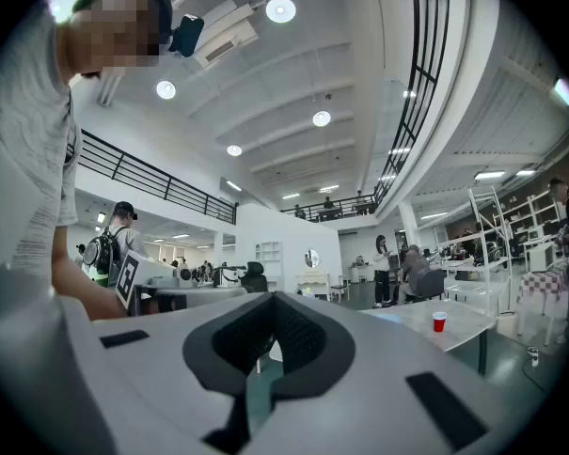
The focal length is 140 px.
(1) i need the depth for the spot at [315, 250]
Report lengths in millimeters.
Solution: 4525 millimeters
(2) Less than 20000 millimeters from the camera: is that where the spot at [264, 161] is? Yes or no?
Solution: Yes
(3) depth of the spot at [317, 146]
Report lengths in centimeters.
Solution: 598.5 centimeters
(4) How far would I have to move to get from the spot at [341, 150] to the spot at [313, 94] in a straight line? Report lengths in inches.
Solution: 129.3 inches
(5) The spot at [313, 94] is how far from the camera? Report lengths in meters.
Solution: 3.611 meters
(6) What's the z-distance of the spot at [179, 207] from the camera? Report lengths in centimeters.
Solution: 348.8 centimeters
